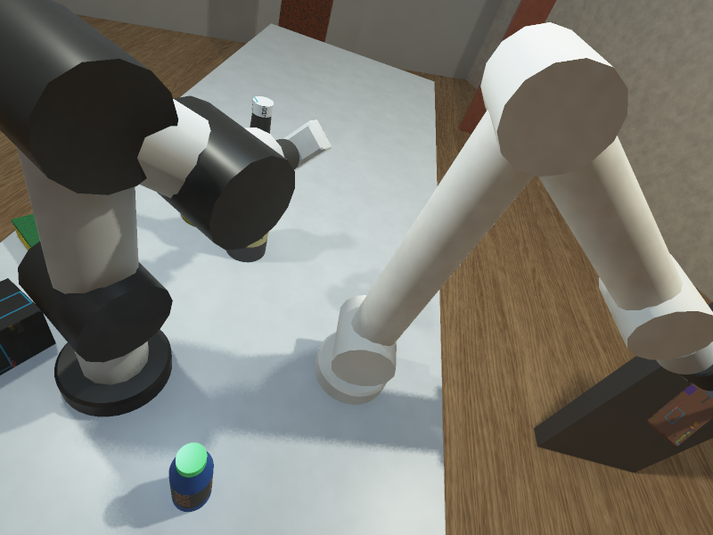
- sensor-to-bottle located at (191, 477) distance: 0.41 metres
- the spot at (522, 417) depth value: 1.57 metres
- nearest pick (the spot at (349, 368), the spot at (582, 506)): the spot at (349, 368)
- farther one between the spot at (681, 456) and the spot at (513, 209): the spot at (513, 209)
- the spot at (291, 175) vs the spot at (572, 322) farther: the spot at (572, 322)
